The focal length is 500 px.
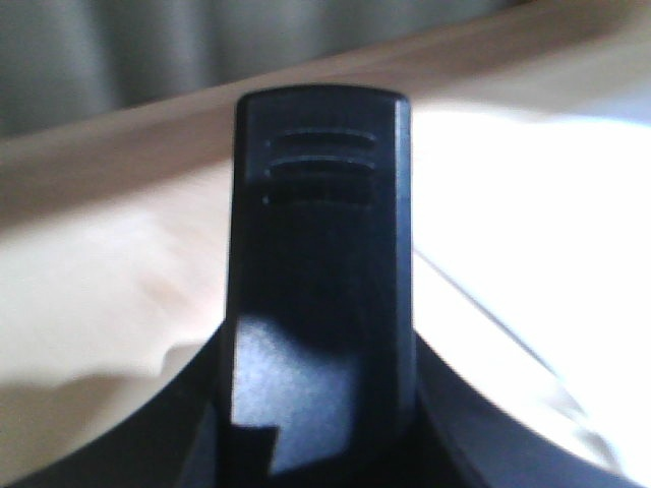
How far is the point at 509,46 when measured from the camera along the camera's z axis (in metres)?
0.419

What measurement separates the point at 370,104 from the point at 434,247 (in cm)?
17.4

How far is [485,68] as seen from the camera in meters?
0.392

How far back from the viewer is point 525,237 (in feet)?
0.852

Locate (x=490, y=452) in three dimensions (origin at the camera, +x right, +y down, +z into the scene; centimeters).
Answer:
(2.2, 2.9, 6.3)

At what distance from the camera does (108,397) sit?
0.199 meters

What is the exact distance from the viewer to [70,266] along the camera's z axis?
9.74 inches

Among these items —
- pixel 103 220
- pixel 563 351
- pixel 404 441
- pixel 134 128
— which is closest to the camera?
pixel 404 441

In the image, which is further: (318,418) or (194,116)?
(194,116)

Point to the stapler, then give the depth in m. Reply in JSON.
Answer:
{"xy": [320, 245], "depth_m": 0.089}

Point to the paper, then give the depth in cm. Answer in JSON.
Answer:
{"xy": [539, 264], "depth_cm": 24.7}

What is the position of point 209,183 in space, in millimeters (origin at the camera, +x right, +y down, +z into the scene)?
(-59, -22, 294)

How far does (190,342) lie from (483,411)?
16.0 cm

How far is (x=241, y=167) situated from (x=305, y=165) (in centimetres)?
1.2

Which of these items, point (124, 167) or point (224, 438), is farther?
point (124, 167)

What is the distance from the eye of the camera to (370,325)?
86 mm

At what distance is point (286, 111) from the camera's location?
9.4cm

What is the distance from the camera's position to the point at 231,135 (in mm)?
331

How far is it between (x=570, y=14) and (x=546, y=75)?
0.418ft
